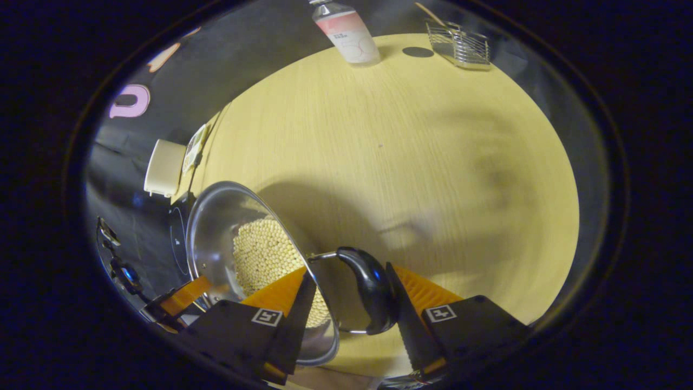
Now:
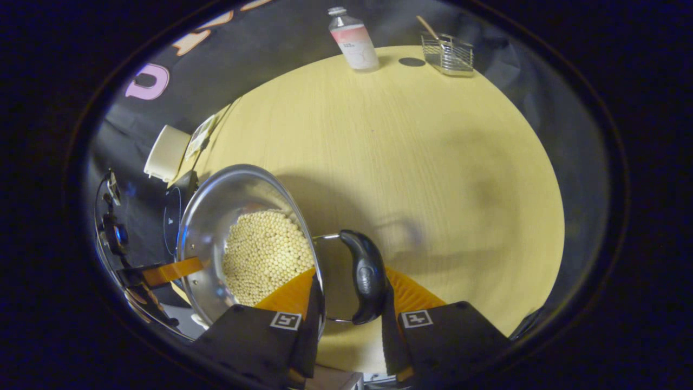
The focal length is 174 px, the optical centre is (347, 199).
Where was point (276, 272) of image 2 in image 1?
hidden
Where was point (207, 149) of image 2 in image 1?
[201, 163]
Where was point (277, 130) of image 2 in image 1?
[270, 141]
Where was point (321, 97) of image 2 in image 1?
[316, 99]
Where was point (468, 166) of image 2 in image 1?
[491, 187]
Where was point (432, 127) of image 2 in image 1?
[451, 135]
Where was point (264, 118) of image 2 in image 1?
[255, 127]
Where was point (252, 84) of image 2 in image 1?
[240, 87]
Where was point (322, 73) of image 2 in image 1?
[314, 69]
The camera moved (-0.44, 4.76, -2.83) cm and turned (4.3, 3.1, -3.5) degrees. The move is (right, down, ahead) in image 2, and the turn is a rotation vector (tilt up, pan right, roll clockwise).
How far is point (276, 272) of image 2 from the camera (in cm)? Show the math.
In image 1: hidden, so can't triangulate
Depth by eye ≈ 18.2 cm
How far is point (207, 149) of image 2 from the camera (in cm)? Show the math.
In image 1: (201, 163)
Lens distortion: too large to triangulate
Depth by eye ≈ 36.9 cm
